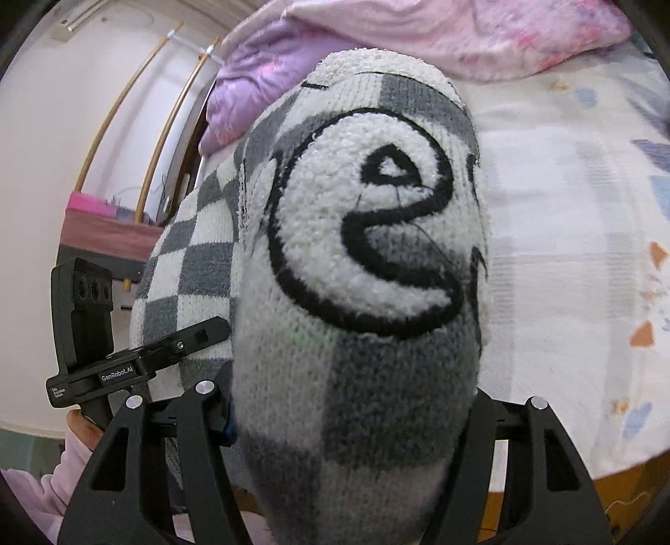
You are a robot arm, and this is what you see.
Who's farther from the camera here, the spot at x=517, y=145 or the spot near x=377, y=231?
=> The spot at x=517, y=145.
Nearer to camera: the spot at x=521, y=411, or the spot at x=174, y=132?
=> The spot at x=521, y=411.
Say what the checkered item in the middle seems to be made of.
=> Soft knitted fabric
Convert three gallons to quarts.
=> Three gallons is 12 quarts.
How far back from the lens is the spot at x=520, y=141, in millimeters?
=> 273 mm.
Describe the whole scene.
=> A black gripper is holding up a grey and white checkered knit item with a fuzzy white letter outlined in black. Behind it are a pale patterned sheet and pink and purple floral bedding. On the left, a rack with curved rails stands against a white wall, and part of a hand and a pink sleeve show near the gripper.
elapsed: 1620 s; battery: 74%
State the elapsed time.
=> 1620 seconds
